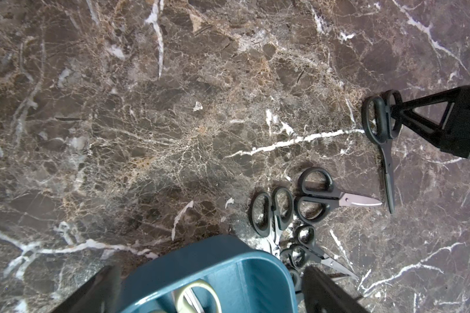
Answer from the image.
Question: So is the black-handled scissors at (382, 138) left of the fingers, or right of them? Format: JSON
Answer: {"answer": "right"}

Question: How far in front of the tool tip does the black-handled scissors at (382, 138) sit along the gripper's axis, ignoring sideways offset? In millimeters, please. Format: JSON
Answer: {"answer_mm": 202}

